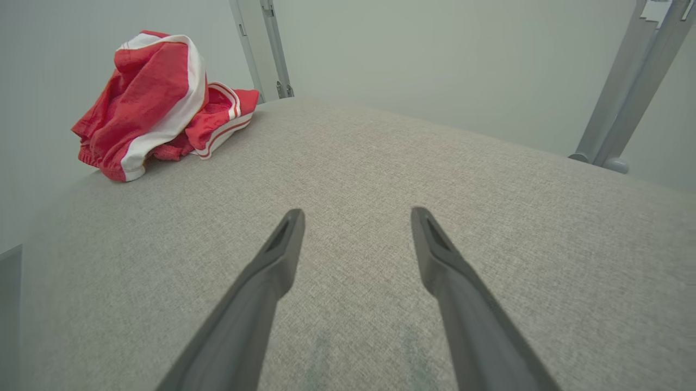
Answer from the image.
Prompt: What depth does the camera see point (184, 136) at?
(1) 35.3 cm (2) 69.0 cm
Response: 1

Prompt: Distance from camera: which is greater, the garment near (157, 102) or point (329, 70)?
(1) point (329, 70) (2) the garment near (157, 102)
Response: 1

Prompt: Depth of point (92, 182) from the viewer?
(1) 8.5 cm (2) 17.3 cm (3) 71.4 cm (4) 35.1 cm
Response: 4

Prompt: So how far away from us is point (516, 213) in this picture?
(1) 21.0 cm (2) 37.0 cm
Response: 1

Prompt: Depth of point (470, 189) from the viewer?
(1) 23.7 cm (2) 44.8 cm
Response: 1

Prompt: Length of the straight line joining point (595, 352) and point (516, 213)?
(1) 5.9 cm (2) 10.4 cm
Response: 2

